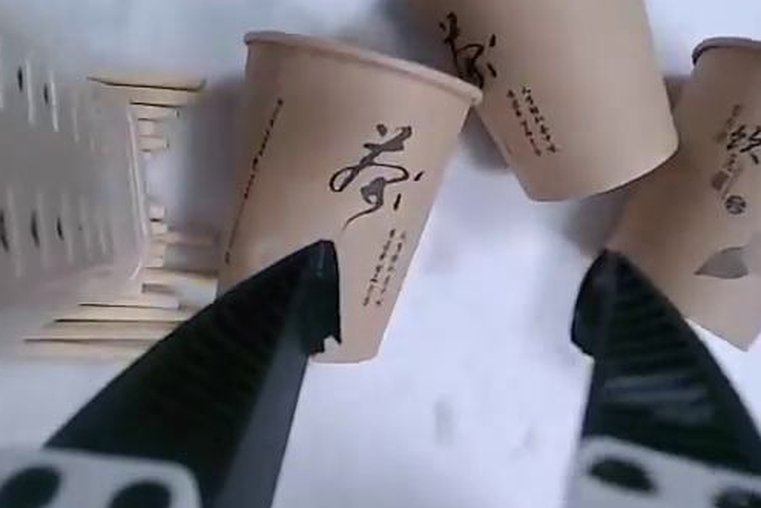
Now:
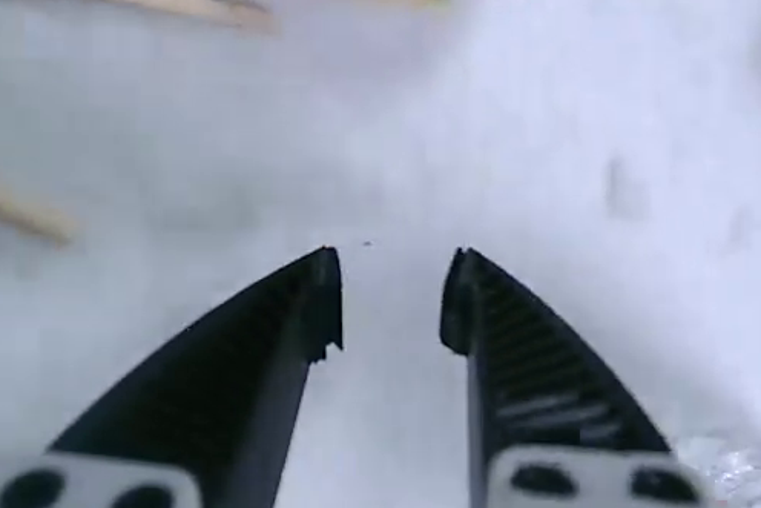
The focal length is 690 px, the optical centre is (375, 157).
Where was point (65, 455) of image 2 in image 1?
on the gripper
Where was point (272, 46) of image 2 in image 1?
hidden
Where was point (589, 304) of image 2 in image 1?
[432, 501]
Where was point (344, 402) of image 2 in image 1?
out of view
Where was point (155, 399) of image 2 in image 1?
on the gripper
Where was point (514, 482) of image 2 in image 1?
on the gripper
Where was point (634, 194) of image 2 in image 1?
[455, 424]
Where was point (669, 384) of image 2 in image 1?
out of view
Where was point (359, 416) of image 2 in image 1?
out of view
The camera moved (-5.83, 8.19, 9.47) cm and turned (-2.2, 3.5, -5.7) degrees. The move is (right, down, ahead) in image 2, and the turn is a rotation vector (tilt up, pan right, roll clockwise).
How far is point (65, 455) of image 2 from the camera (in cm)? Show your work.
In image 1: it moves with the camera, so can't triangulate
Estimated depth ~ 7.8 cm
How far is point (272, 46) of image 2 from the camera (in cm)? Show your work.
In image 1: hidden, so can't triangulate
Estimated depth ~ 15.0 cm
